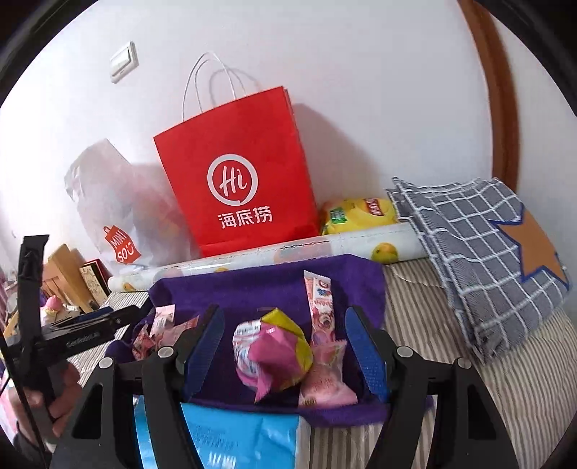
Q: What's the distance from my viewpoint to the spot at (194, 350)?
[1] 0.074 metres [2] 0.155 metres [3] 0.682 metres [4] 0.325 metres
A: 1
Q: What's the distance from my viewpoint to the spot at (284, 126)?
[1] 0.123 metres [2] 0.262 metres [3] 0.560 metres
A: 2
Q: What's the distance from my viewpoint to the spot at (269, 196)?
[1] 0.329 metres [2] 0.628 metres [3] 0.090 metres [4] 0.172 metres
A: 1
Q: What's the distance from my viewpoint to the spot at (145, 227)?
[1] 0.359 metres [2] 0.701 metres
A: 1
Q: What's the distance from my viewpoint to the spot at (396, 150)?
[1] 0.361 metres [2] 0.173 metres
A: 1
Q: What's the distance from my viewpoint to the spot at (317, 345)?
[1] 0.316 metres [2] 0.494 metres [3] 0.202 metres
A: 3
